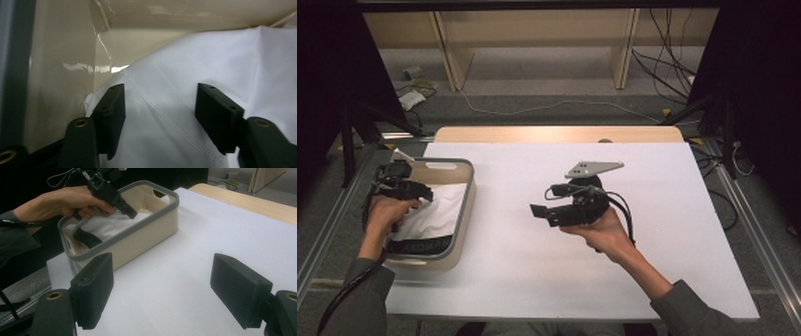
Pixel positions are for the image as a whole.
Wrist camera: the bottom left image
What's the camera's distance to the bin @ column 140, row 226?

Roughly 30.5 centimetres.

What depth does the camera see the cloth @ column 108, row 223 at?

The depth is 39.3 centimetres.

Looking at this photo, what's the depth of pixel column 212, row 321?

That's 23.2 centimetres.

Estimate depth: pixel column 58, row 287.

Roughly 34.9 centimetres from the viewpoint.

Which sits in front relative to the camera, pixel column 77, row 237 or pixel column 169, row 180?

Looks like pixel column 77, row 237.

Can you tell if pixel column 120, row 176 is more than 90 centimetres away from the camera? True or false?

false

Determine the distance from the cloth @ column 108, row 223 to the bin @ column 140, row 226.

Close to 12.5 centimetres.

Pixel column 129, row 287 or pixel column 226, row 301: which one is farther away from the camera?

Pixel column 129, row 287 lies farther out.

